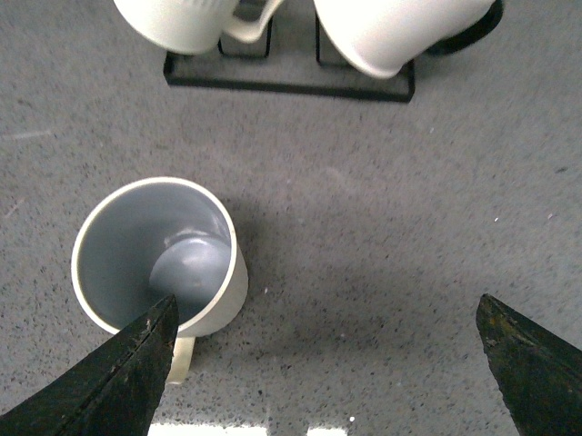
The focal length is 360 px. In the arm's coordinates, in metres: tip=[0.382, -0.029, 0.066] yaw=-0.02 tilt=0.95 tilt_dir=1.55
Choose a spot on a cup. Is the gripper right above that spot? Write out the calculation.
Cup: at (158, 240)
Spot straight below the gripper: (301, 353)
Error right in the picture ≈ -0.102 m
Error up in the picture ≈ 0.072 m
Picture right, in the arm's axes = (cos(yaw), sin(yaw)) = (cos(-0.02), sin(-0.02)) = (1.000, -0.020)
Picture up, in the arm's axes = (-sin(yaw), cos(yaw)) = (0.020, 1.000)
Move = error right × picture right + error up × picture up = -0.102 × (1.000, -0.020) + 0.072 × (0.020, 1.000) = (-0.101, 0.074) m
Goal = tip + move = (0.382, -0.029) + (-0.101, 0.074) = (0.281, 0.045) m
Distance to move = √((-0.101)² + 0.074²) = 0.125 m
Lined up (within 0.02 m)? 0.125 ≥ 0.02, so no
